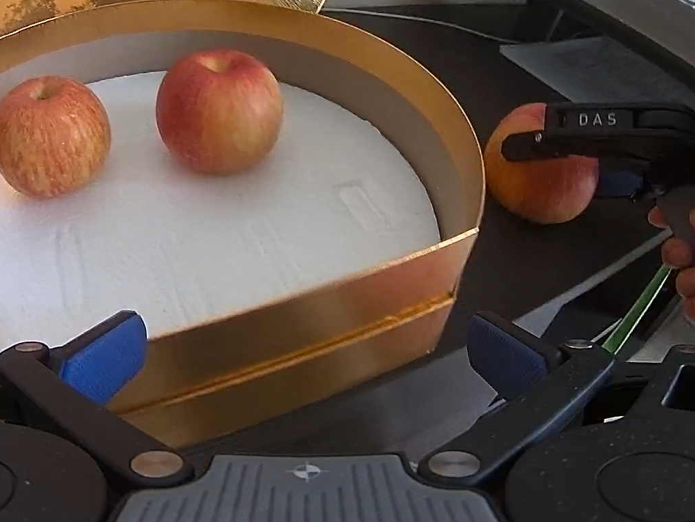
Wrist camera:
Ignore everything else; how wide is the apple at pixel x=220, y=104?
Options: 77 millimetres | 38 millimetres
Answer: 77 millimetres
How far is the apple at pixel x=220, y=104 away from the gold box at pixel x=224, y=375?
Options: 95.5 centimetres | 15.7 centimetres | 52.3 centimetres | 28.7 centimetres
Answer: 15.7 centimetres
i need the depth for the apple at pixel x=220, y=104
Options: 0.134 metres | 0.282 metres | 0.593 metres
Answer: 0.282 metres
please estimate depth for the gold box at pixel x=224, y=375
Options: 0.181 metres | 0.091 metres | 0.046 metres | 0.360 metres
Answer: 0.181 metres
